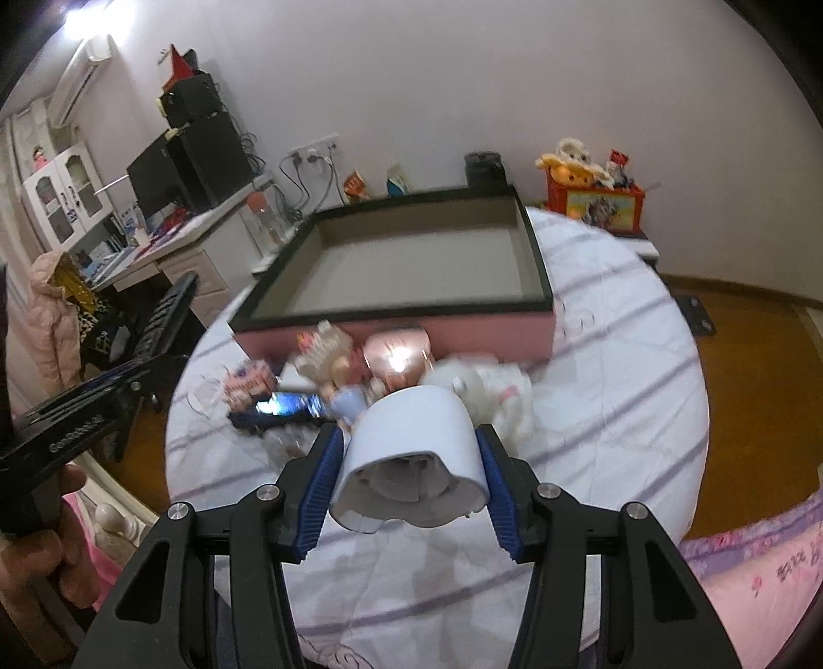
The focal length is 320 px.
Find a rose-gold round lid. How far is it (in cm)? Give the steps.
Position in the image: (396, 355)
Opposite edges: (368, 366), (431, 352)
Size in the image = √((431 − 368)² + (366 − 352)²) = 65 px
Actual size ≈ 4.2 cm
Depth = focal length × actual size ÷ size in the image = 320 × 4.2 ÷ 65 = 20.7 cm
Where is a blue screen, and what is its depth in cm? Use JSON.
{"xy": [283, 411], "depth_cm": 23.6}
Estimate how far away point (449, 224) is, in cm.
39.3
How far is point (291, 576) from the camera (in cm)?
15.6
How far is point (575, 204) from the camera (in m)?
0.824
